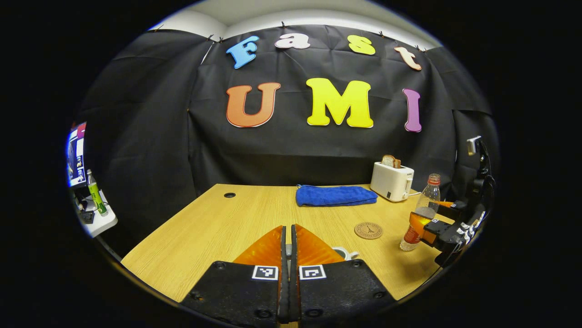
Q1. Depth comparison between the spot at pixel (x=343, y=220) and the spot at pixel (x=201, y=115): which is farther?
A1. The spot at pixel (x=201, y=115).

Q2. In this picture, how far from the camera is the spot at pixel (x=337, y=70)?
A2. Approximately 591 mm.

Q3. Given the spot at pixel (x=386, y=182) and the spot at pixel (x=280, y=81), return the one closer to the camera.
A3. The spot at pixel (x=386, y=182).

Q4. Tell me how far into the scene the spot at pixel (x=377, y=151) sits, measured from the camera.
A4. Approximately 647 mm.

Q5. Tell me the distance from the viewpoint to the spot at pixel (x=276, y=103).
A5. Approximately 679 mm.

